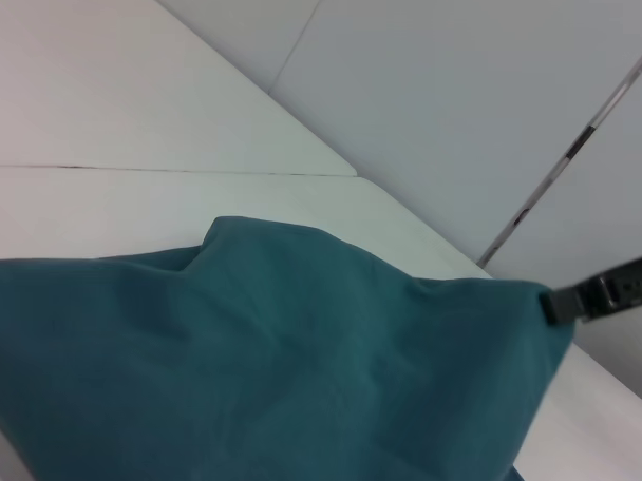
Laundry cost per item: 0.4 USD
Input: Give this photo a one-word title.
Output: Grasp
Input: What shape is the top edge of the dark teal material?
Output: Wavy and uneven
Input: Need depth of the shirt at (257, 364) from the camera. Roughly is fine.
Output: 34 centimeters
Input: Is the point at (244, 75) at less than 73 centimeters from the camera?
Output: no
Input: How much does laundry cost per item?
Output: 0.4 USD
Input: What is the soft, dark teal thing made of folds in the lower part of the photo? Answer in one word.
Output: Fabric
